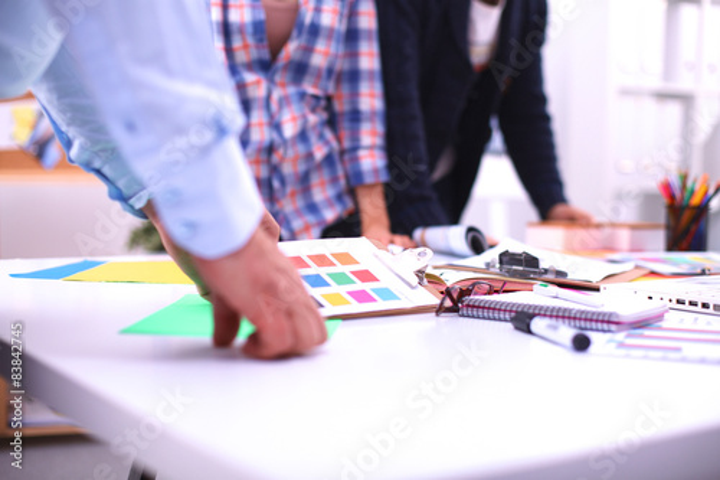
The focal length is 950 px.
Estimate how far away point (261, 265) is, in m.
0.765
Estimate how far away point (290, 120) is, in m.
1.699
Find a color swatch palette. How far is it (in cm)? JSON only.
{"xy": [352, 277], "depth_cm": 102.2}
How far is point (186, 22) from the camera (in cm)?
75.0
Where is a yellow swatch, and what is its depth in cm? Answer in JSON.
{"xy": [136, 273], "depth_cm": 126.7}
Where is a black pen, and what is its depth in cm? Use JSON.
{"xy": [552, 330], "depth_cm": 85.8}
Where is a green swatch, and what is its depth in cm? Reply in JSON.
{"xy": [195, 320], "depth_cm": 86.9}
